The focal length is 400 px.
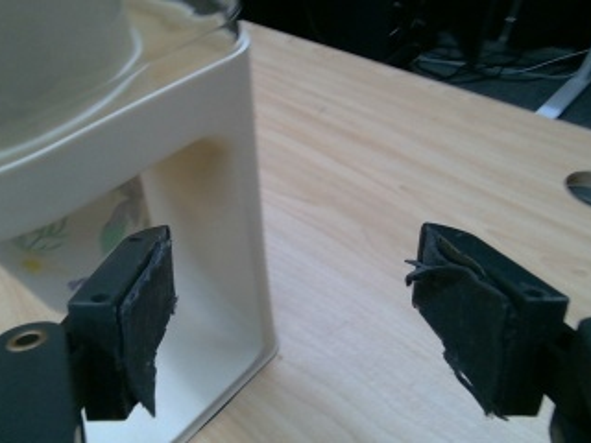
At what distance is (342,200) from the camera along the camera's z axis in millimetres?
341

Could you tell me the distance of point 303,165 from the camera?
37.3cm

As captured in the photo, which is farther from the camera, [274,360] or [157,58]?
[274,360]

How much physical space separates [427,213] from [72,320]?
0.995 ft

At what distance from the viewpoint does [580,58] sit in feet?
5.795

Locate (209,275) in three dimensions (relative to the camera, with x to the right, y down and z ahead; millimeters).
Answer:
(-46, 29, 213)

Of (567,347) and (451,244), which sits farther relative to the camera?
(451,244)

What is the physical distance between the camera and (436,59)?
1864 millimetres

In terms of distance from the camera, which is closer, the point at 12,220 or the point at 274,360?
the point at 12,220

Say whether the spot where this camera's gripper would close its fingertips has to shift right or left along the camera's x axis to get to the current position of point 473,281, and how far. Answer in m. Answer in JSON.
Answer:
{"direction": "right", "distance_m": 0.035}

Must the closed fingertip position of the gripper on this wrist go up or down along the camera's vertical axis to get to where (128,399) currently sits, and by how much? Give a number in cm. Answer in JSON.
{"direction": "down", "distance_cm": 2.5}

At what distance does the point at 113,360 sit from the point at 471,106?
0.456 meters

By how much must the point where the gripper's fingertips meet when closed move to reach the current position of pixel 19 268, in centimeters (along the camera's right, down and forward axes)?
(-8.7, 0.9, 0.7)

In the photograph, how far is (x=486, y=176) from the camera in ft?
1.188

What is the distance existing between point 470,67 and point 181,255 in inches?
69.44

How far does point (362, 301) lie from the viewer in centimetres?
27.4

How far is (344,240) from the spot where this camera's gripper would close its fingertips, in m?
0.201

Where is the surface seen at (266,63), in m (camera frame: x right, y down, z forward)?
(-0.038, -0.204, 0.516)

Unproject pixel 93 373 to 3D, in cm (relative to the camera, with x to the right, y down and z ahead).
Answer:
(-3.5, 2.6, 6.5)

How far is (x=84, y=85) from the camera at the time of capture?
0.094m

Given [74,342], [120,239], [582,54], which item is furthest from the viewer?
[582,54]

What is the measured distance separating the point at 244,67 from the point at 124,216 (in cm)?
6.4

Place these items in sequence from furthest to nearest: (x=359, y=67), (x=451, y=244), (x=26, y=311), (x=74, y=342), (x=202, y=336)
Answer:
(x=359, y=67) → (x=26, y=311) → (x=202, y=336) → (x=451, y=244) → (x=74, y=342)

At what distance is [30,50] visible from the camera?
8.2cm

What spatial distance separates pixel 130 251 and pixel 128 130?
0.103ft

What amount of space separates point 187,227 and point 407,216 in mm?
195

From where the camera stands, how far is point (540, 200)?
1.117 feet
